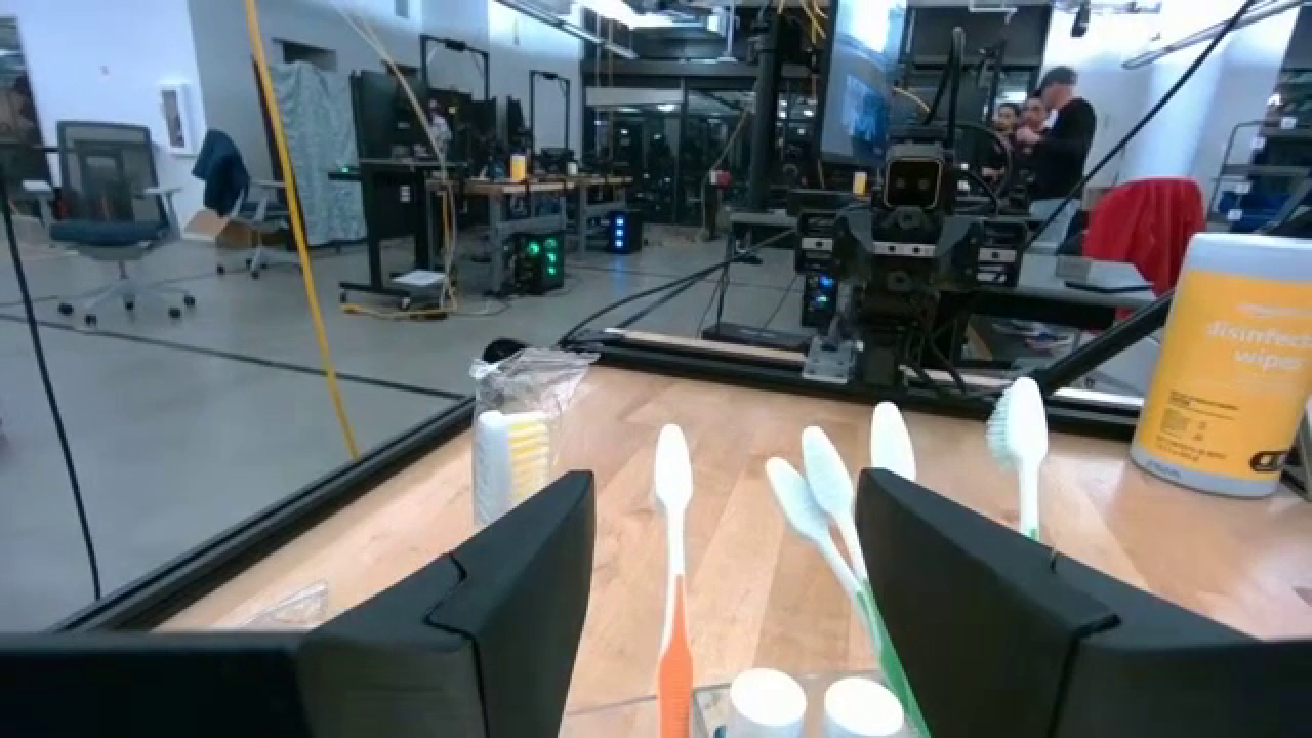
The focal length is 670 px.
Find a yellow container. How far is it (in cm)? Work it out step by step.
Pixel: (1233, 380)
Edge pixels: (1201, 488), (1272, 237)
Size in pixels = √((1272 − 1201)² + (488 − 237)²) = 261 px
Real size ≈ 21.0 cm
Distance from the camera = focal length × real size / size in pixels = 670 × 21.0 / 261 = 53.9 cm
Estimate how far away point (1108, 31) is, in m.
4.792
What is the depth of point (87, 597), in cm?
162.0
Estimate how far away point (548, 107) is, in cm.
576.7
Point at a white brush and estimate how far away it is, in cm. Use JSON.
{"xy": [890, 439], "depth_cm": 22.4}
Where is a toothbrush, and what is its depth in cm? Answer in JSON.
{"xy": [677, 665], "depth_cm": 21.3}
